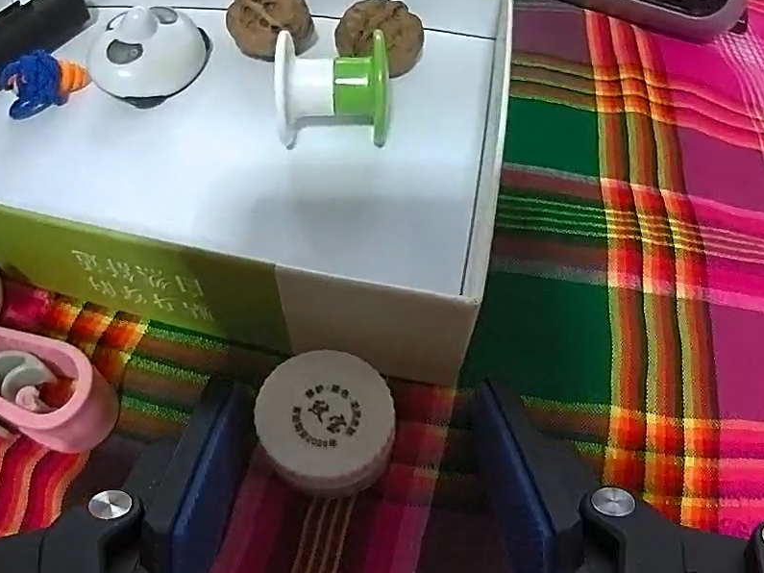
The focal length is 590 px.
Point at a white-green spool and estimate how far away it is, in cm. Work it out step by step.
Position in the image: (334, 87)
Opposite edges: (274, 90), (389, 88)
Apparent size = sqrt((389 - 274)**2 + (90 - 88)**2) = 115 px
Real size ~ 3.1 cm
Distance = focal length * real size / apparent size = 590 * 3.1 / 115 = 15.9 cm
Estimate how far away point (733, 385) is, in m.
0.124
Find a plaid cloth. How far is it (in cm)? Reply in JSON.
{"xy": [743, 270], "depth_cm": 14.5}
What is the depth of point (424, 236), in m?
0.154
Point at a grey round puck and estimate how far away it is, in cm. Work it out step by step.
Position in the image: (325, 428)
Opposite edges: (253, 424), (396, 424)
Apparent size = 396 - 253 = 143 px
Real size ~ 2.6 cm
Distance = focal length * real size / apparent size = 590 * 2.6 / 143 = 10.7 cm
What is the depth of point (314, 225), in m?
0.157
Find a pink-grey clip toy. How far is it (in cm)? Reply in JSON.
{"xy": [23, 375], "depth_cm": 11.8}
